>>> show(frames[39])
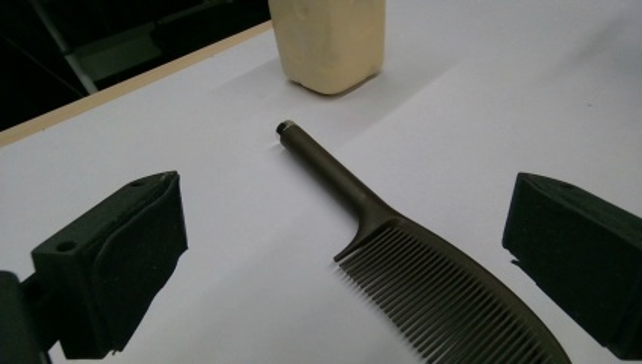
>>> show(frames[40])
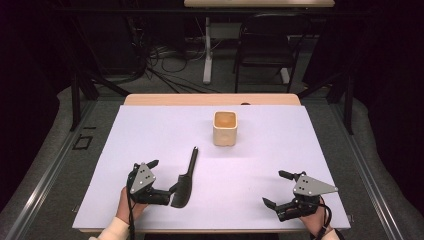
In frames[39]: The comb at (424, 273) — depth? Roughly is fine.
16 cm
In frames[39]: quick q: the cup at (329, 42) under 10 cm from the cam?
nope
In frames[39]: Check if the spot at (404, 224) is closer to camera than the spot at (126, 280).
nope
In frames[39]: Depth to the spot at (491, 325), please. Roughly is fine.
14 cm
